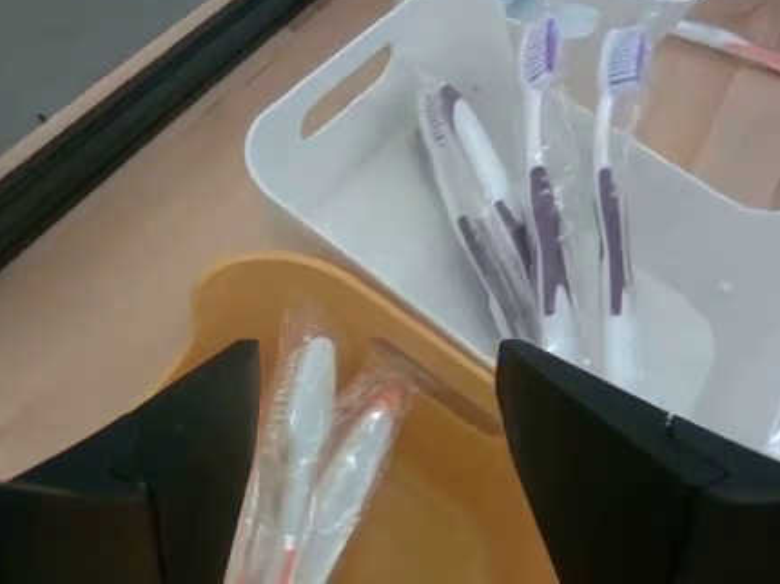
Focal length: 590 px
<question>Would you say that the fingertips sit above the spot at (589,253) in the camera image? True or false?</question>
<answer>False.</answer>
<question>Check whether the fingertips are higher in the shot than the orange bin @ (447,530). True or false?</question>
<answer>True.</answer>
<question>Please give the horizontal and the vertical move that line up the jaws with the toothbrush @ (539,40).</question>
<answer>7.2 cm to the right and 5.9 cm up.</answer>
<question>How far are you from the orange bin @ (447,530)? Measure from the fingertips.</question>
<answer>Approximately 12.9 cm.</answer>
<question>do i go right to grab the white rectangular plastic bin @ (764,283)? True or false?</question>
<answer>True.</answer>
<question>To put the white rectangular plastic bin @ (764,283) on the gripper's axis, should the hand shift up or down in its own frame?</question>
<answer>Down.</answer>
